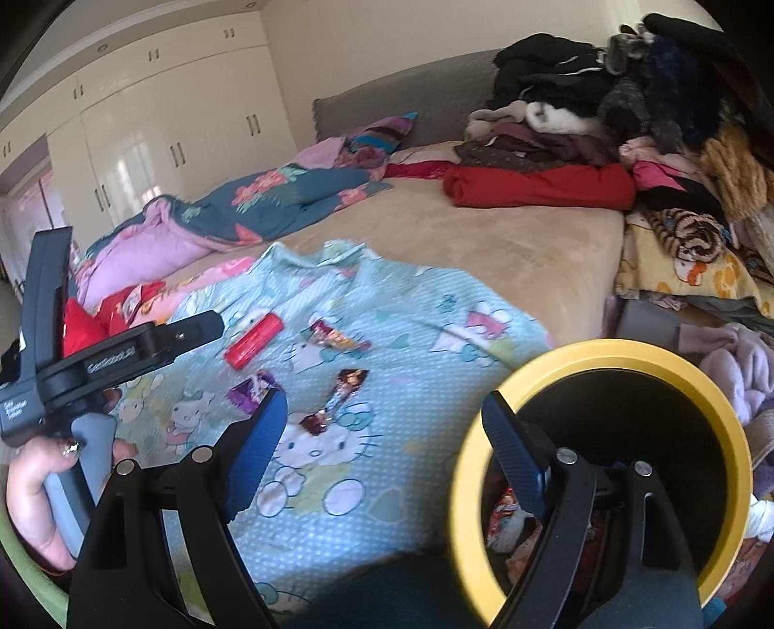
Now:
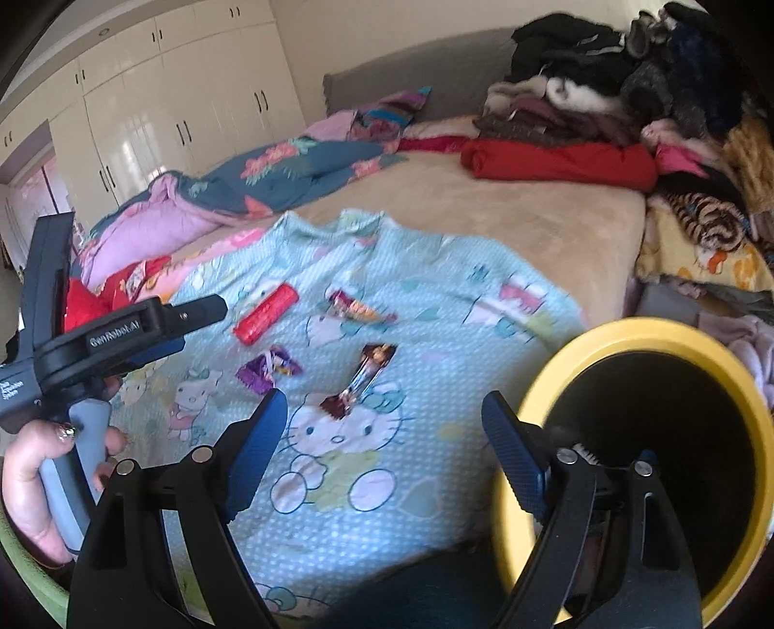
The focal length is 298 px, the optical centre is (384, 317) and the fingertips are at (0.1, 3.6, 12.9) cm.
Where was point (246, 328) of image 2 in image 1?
[236, 353]
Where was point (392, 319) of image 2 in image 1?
[366, 346]
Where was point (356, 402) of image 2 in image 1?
[331, 421]
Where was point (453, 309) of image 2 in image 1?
[421, 337]
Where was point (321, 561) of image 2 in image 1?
[299, 559]
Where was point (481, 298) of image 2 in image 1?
[447, 326]
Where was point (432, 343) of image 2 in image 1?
[401, 368]
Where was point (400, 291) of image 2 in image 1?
[375, 320]
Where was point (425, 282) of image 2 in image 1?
[398, 312]
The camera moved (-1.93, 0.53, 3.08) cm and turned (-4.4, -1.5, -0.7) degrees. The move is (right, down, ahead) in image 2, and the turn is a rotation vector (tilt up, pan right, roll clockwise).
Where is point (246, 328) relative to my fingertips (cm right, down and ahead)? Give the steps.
In image 1: (236, 353)
Lens distortion: small
With the camera's turn undone = (236, 353) rotated by (4.4, 1.5, 0.7) degrees = (246, 328)
Disparity in x = 246 - 246 = 0 px, too small to triangulate
Depth ~ 33.6 cm
Right of the camera ~ -17.0 cm
Down from the camera ~ 1.3 cm
From the fingertips = (right, down, depth) - fingertips = (-17.0, 1.3, 33.6) - (0.1, 3.6, 12.9) = (-17.1, -2.3, 20.7) cm
If I closed now, would that point be between the fingertips? no
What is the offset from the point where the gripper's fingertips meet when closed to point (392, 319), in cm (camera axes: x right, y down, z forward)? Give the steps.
In image 1: (366, 346)
Lens distortion: small
With the camera's turn undone = (366, 346) rotated by (4.4, 1.5, 0.7) degrees = (374, 323)
Disparity in x = 374 - 392 = -18 px
Pixels from centre = 374 - 384 = -10 px
Depth = (focal length * move right - pixels from centre * move ahead) / disparity = (298 * (-1.93) - (-10) * 3.08) / (-18) = (-575.14 - (-30.8)) / (-18) = -544.34 / (-18) = 30.2 cm
Right of the camera = (x - centre x) * depth / focal length = (392 - 384) * 30.2 / 298 = 0.8 cm
Down from the camera = (y - centre y) * depth / focal length = (319 - 317) * 30.2 / 298 = 0.2 cm
From the fingertips = (right, down, depth) - fingertips = (0.8, 0.2, 30.2) - (0.1, 3.6, 12.9) = (0.7, -3.4, 17.3) cm
If I closed now, would that point be between the fingertips? no
